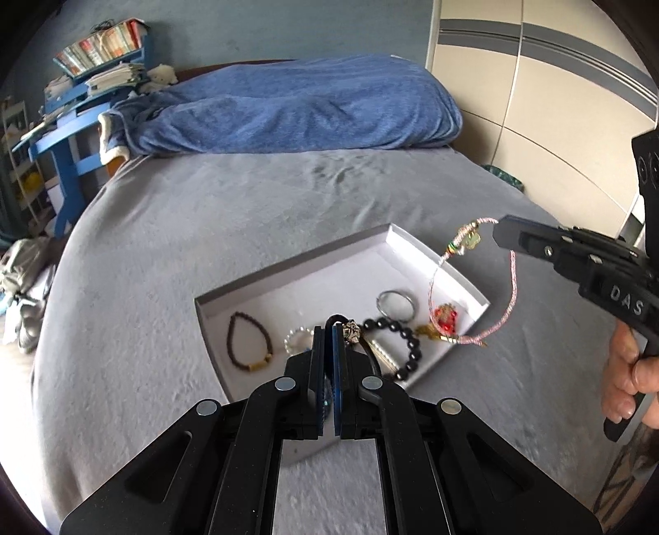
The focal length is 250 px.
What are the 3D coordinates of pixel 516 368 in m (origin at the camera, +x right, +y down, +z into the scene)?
(0.231, 0.120, 0.235)

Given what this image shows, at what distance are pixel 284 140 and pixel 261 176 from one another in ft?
0.936

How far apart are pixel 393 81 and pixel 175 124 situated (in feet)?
2.666

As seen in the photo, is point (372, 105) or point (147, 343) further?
point (372, 105)

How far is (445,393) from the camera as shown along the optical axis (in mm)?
219

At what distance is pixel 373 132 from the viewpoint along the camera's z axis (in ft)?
2.605

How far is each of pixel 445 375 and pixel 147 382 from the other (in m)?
0.315

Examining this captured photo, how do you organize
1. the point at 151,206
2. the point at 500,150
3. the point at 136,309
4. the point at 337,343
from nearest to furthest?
the point at 337,343, the point at 136,309, the point at 151,206, the point at 500,150

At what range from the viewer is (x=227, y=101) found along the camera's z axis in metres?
0.691

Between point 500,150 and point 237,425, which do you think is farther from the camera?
point 500,150

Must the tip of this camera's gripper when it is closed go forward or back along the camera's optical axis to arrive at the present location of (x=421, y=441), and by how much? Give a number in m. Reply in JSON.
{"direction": "back", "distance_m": 0.080}

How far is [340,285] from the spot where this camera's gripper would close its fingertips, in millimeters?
189

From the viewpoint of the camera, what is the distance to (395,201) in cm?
51.0

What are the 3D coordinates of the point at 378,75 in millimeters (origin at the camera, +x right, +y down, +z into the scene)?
(198, -806, 794)

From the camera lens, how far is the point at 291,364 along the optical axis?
94mm

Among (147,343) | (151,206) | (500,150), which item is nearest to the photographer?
(147,343)

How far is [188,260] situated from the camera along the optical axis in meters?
0.335

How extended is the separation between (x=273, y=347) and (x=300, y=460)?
11.8 cm

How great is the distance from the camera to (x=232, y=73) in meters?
0.752

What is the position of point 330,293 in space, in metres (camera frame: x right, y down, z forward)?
(0.001, 0.026, 0.308)

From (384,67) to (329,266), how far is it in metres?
1.028

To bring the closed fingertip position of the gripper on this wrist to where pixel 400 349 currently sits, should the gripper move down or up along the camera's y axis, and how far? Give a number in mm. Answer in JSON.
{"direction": "down", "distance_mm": 48}

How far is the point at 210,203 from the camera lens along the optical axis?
452 mm

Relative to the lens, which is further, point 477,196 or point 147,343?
point 477,196

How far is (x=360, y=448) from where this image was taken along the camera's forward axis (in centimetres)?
18.0

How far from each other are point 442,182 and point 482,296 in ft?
1.559

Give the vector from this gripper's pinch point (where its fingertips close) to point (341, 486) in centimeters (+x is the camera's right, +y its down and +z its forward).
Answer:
(1.0, 14.2, 2.3)
